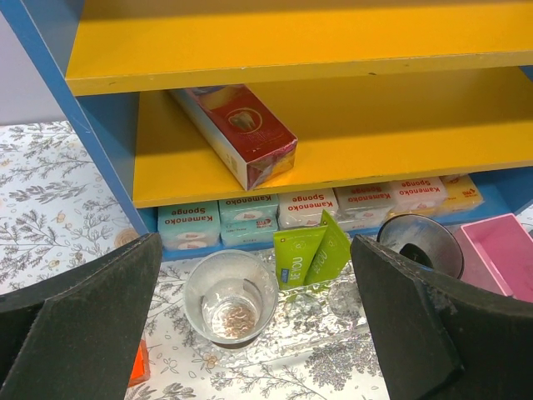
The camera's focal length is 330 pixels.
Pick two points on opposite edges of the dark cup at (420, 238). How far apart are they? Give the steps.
True size ≈ 7.8 cm
Opposite edges: (386, 222), (463, 260)
Size in the image = √((463 - 386)² + (260 - 222)²) = 86 px
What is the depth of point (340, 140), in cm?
34.6
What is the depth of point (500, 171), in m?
0.471
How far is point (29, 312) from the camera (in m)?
0.066
